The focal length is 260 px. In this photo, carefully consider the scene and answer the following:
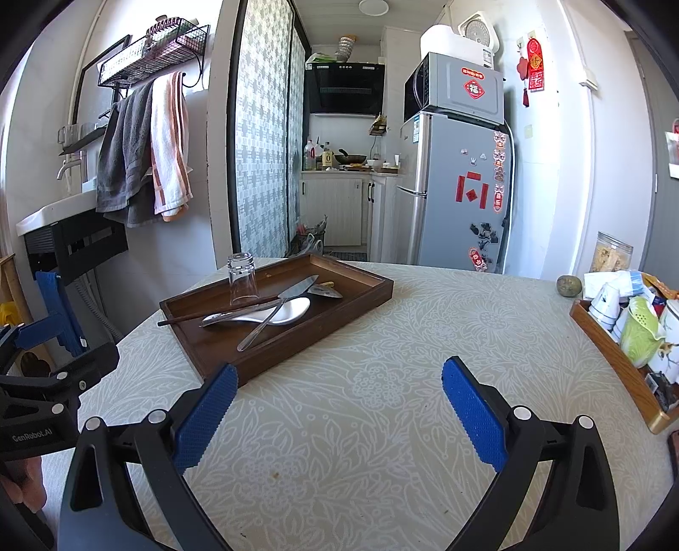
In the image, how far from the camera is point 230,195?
860 mm

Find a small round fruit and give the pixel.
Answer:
(568, 286)

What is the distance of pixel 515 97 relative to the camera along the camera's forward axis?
25.96 inches

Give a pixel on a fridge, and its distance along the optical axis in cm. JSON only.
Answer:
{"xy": [458, 195], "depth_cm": 82.8}

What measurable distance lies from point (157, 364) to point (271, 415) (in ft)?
0.474

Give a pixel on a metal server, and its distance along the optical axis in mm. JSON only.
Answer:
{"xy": [298, 287], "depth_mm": 332}

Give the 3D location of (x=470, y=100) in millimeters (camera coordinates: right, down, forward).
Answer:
(470, -660, 664)

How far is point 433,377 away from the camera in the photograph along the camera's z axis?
0.227 meters

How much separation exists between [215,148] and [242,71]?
0.457 m

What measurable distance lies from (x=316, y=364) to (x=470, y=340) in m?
0.183

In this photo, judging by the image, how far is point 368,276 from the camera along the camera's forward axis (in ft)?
1.252

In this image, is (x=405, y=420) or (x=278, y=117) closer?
(x=405, y=420)

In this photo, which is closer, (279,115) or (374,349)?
(374,349)

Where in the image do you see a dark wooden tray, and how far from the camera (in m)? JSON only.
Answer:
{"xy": [374, 292], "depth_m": 0.335}

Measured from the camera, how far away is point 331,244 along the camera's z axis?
7.388 feet

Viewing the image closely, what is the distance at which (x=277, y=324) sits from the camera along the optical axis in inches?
10.72

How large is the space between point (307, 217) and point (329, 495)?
2166 millimetres

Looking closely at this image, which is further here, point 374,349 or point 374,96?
point 374,96

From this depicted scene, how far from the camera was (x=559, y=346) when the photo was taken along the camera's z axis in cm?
25.0

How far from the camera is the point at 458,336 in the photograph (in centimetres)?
28.7

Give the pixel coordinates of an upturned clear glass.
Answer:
[243, 279]

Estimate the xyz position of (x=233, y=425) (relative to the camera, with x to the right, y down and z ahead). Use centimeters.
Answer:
(-8.3, 11.1, 17.2)
